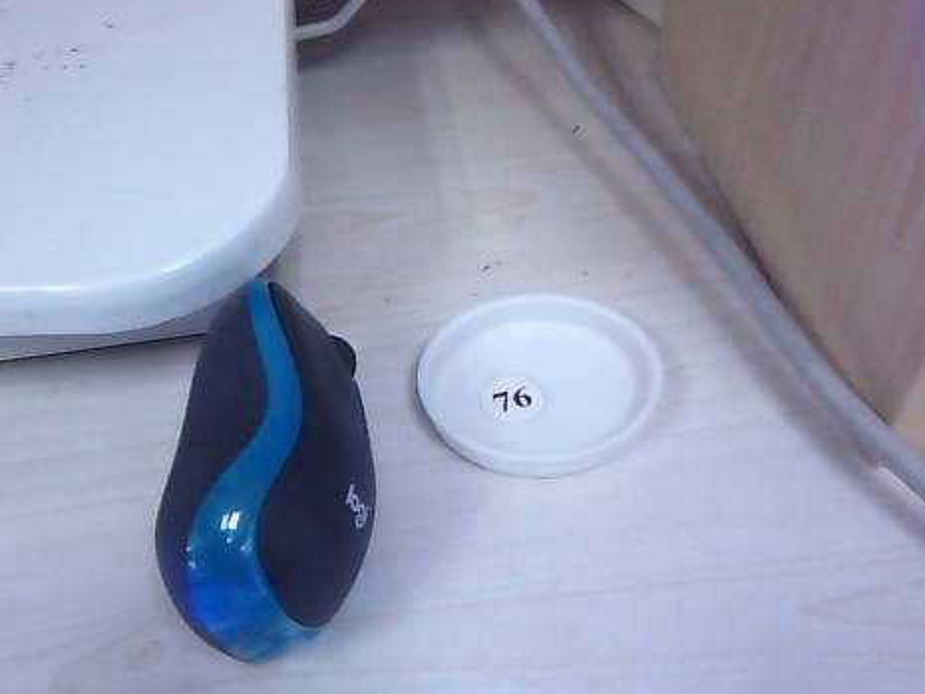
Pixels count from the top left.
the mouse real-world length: 7.9cm
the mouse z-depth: 18.5cm
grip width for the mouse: 4.6cm
